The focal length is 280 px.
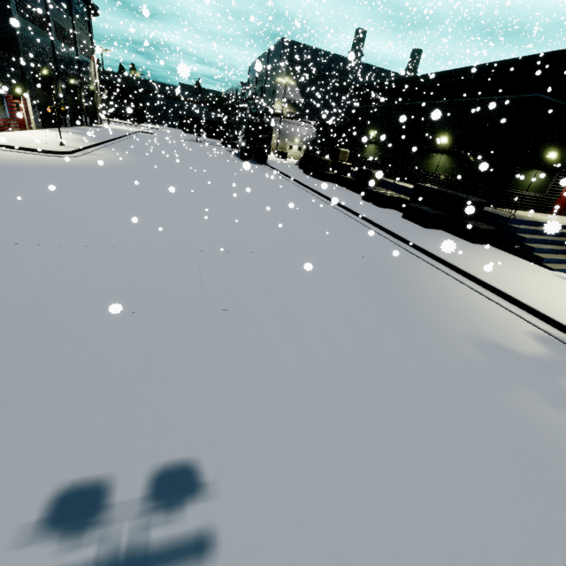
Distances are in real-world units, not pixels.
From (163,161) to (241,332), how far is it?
70.7ft

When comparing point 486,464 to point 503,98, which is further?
point 503,98

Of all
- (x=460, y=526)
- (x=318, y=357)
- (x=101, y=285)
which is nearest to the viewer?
(x=460, y=526)

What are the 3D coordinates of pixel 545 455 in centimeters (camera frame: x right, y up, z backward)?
(351, -230, -379)

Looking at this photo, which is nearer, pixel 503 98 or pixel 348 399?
pixel 348 399

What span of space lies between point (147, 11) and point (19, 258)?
21.9 feet

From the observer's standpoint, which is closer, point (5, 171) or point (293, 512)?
point (293, 512)

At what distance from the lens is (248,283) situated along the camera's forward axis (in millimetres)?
6668

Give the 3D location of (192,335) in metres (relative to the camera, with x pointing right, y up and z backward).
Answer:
(-1.51, -0.88, -4.72)

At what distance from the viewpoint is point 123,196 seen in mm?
11453

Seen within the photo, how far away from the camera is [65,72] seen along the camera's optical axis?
101ft

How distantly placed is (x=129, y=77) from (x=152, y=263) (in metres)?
100

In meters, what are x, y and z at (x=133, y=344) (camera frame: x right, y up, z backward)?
(-2.28, -0.94, -4.33)

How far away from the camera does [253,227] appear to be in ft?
34.8

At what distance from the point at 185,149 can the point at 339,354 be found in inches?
1368

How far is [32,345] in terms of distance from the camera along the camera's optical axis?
13.1 feet

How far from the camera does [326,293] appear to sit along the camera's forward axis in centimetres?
689

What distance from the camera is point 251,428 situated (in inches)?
135

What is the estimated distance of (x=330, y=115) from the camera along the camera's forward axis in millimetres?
46000

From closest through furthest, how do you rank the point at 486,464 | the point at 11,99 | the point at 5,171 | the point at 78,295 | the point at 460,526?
the point at 460,526, the point at 486,464, the point at 78,295, the point at 5,171, the point at 11,99

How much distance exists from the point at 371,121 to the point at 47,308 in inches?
1060

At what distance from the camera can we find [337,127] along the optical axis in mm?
45781

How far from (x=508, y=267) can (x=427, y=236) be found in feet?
10.9
